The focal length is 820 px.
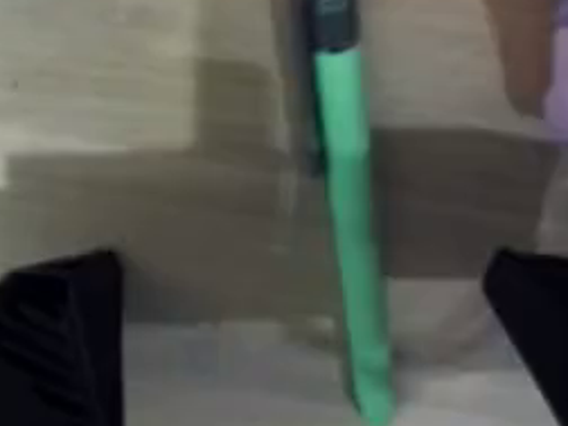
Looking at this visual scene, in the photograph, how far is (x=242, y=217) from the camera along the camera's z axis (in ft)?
0.675

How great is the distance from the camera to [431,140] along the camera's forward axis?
0.208 meters

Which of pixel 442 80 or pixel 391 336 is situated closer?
pixel 442 80

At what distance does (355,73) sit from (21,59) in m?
0.073

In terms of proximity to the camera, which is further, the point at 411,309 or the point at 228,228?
the point at 411,309

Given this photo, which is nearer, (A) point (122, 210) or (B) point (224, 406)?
(A) point (122, 210)

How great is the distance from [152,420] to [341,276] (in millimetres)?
68

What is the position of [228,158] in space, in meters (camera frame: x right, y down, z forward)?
(-0.013, -0.013, 0.198)

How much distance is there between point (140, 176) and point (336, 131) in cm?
4.7

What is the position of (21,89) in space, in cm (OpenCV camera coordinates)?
(-5.9, -2.8, 17.8)

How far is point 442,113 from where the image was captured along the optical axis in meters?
0.205

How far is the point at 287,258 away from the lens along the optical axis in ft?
0.704

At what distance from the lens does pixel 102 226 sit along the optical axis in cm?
19.8

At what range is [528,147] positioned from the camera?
0.702 feet

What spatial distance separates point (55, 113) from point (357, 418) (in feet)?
0.415

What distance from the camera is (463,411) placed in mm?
252

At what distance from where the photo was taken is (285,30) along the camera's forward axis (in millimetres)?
186

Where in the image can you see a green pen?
(348, 210)
